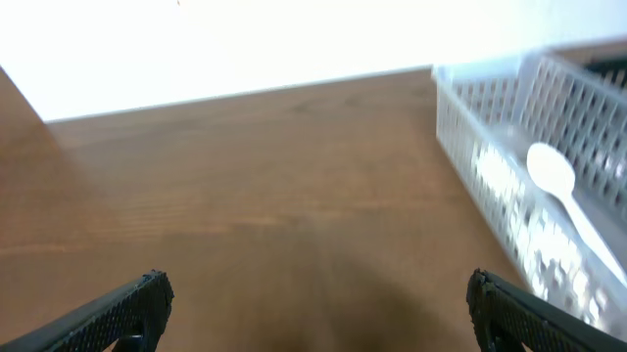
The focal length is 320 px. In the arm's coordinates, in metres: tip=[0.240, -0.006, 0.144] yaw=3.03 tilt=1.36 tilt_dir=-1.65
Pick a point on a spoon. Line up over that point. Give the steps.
Spoon: pixel (554, 176)
Where the gripper would land: below the picture
Offset right in the picture ≈ 0.218 m
Offset up in the picture ≈ 0.191 m
Picture right, in the arm's axes = (cos(yaw), sin(yaw)) = (cos(3.03), sin(3.03)) = (-0.994, 0.111)
Picture up, in the arm's axes = (-sin(yaw), cos(yaw)) = (-0.111, -0.994)
Move = offset right · picture right + offset up · picture up = 0.218 · (-0.994, 0.111) + 0.191 · (-0.111, -0.994) = (-0.238, -0.166) m
New position = tip + move = (0.240, -0.006) + (-0.238, -0.166) = (0.002, -0.172) m
Distance to move = √((-0.238)² + (-0.166)²) = 0.290 m
Lined up already (within 0.02 m)? 0.290 ≥ 0.02, so no
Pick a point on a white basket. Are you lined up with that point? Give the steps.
White basket: pixel (509, 127)
Where the gripper would land: below the picture
Offset right in the picture ≈ 0.227 m
Offset up in the picture ≈ 0.299 m
Picture right, in the arm's axes = (cos(yaw), sin(yaw)) = (cos(3.03), sin(3.03)) = (-0.994, 0.111)
Picture up, in the arm's axes = (-sin(yaw), cos(yaw)) = (-0.111, -0.994)
Move = offset right · picture right + offset up · picture up = 0.227 · (-0.994, 0.111) + 0.299 · (-0.111, -0.994) = (-0.259, -0.272) m
New position = tip + move = (0.240, -0.006) + (-0.259, -0.272) = (-0.019, -0.278) m
Distance to move = √((-0.259)² + (-0.272)²) = 0.376 m
Lined up (within 0.02 m)? 0.376 ≥ 0.02, so no
